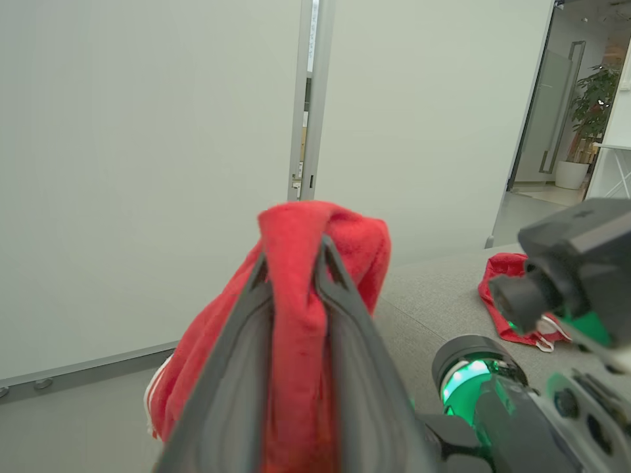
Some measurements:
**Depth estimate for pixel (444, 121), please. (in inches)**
41.7 in.

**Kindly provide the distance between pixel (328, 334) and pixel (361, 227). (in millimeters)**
51 mm.

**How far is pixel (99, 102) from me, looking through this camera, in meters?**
0.548 m.

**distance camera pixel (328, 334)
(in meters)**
0.073 m.

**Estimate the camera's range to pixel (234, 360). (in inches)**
2.6 in.

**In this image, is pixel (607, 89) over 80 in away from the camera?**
Yes.

